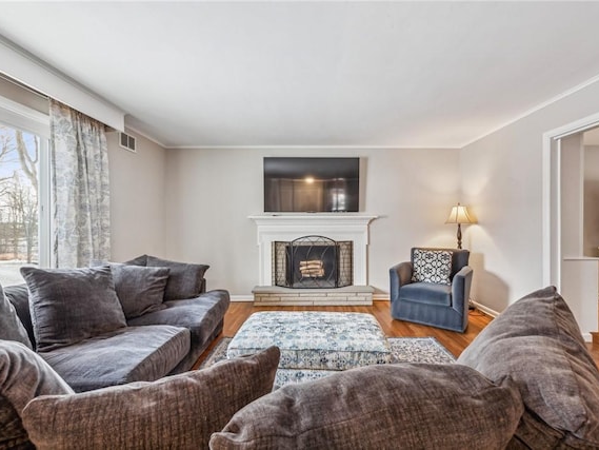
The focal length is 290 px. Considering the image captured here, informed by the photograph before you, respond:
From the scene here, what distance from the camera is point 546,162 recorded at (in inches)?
108

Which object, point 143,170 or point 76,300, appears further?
point 143,170

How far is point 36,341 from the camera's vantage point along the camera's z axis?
1757mm

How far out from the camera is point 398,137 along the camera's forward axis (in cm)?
388

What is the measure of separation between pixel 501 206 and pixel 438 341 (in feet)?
6.15

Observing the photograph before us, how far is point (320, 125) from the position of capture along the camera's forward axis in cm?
342

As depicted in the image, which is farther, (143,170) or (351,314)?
(143,170)

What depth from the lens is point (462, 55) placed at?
1916mm

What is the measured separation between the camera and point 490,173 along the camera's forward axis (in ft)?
12.0

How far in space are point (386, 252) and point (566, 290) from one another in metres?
2.09

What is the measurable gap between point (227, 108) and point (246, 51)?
40.6 inches

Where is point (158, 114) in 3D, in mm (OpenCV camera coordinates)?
(-1470, -1160, 3085)

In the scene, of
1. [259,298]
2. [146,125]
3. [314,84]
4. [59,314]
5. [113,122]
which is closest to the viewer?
[59,314]

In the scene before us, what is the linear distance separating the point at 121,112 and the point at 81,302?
2028 millimetres

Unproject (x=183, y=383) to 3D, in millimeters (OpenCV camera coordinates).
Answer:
(-223, 305, 568)

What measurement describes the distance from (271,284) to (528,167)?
3506 mm

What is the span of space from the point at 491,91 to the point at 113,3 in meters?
2.79

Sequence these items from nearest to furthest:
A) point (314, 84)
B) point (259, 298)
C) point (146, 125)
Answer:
point (314, 84), point (146, 125), point (259, 298)

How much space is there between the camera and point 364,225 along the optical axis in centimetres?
433

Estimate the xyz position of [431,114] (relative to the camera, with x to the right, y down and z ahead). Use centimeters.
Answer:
(140, -117, 301)

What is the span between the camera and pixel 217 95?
2.60 m

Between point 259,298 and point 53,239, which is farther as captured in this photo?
point 259,298

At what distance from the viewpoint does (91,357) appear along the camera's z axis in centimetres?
160
